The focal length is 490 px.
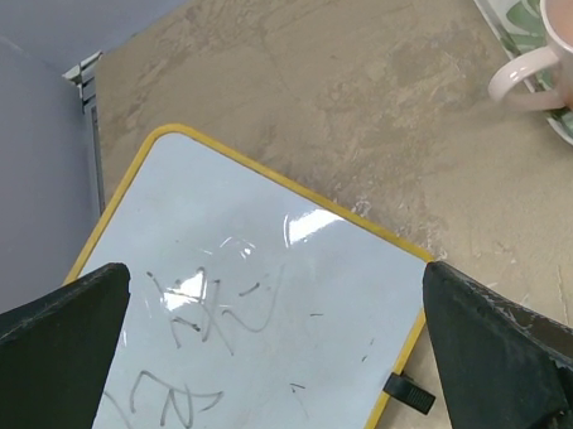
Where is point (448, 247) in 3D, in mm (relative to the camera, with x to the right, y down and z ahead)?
(114, 23, 343)

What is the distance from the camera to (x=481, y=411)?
0.10 meters

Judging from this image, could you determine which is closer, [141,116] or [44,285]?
[44,285]

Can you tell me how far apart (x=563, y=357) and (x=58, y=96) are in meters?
0.66

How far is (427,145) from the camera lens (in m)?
0.37

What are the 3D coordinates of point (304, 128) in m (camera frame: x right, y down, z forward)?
(0.016, -0.077, 0.432)

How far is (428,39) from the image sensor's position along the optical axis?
400 millimetres

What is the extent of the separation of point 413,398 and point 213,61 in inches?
14.97

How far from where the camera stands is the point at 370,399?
1.016ft

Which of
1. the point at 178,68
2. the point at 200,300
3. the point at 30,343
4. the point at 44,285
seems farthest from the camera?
the point at 178,68

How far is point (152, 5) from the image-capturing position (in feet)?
1.93

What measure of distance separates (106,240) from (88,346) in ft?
0.65

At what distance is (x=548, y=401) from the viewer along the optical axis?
0.245 ft

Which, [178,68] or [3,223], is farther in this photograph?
[178,68]

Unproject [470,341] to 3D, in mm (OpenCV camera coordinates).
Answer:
(40, 28, 108)

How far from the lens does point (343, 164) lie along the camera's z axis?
0.40 metres

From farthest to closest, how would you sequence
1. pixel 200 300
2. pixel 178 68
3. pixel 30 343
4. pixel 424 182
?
pixel 178 68 > pixel 424 182 > pixel 200 300 > pixel 30 343

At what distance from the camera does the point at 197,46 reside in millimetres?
535

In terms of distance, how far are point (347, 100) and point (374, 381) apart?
231mm

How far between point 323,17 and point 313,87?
0.08 meters

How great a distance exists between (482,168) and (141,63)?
41.0 centimetres

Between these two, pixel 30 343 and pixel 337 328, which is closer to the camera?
pixel 30 343

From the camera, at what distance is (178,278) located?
0.31 m
